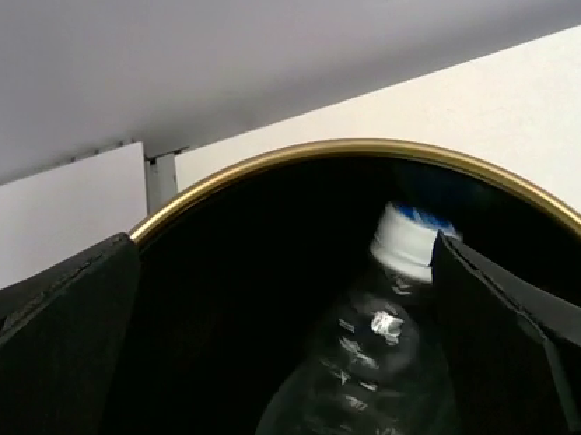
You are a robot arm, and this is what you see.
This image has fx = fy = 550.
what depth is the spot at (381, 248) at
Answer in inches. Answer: 9 inches
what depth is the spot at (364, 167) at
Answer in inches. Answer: 9 inches
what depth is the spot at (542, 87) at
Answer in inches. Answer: 21 inches
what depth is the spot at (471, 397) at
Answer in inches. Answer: 5 inches
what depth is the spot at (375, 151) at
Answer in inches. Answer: 8 inches
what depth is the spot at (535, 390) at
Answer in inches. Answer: 3 inches
